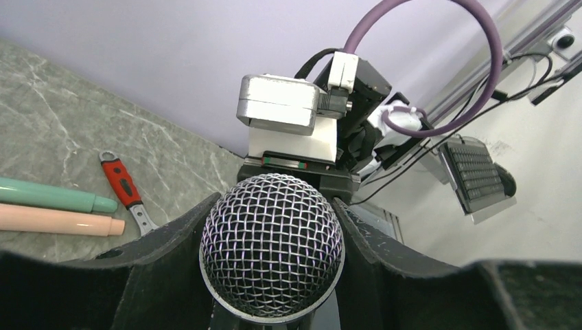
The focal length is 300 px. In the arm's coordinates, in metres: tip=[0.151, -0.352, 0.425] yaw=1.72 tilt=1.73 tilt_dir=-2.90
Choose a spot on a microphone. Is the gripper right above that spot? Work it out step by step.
Microphone: pixel (272, 254)
Going straight down, the gripper lands: below the image
Offset right in the image ≈ -0.015 m
Offset up in the image ≈ -0.049 m (as if seen from straight overhead; perspective puts the point's pixel above the landing spot)
Image right, in the arm's axes = (cos(yaw), sin(yaw)) = (cos(1.72), sin(1.72)) = (-0.149, 0.989)
Image up, in the arm's axes = (-sin(yaw), cos(yaw)) = (-0.989, -0.149)
Move = offset right × image right + offset up × image up = -0.015 × (-0.149, 0.989) + (-0.049) × (-0.989, -0.149) = (0.051, -0.008) m
Target = tip + move = (0.151, -0.352) + (0.051, -0.008) = (0.202, -0.360) m
Distance to move = √(0.051² + (-0.008)²) = 0.052 m
Lined up (within 0.02 m)? 0.052 ≥ 0.02, so no
